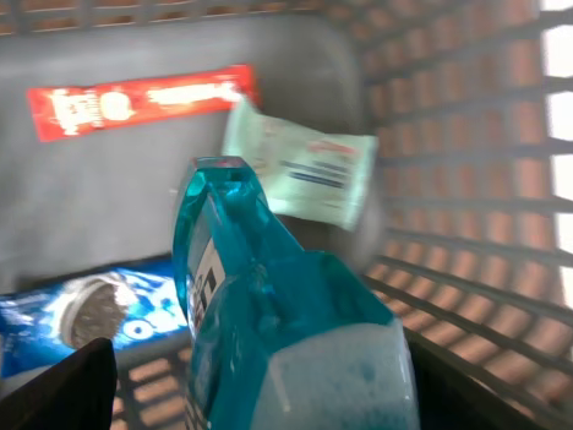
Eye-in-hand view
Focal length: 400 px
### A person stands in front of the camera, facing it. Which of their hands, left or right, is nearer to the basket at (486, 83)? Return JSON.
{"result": "left"}

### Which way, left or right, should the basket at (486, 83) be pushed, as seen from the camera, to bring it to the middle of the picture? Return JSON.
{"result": "left"}

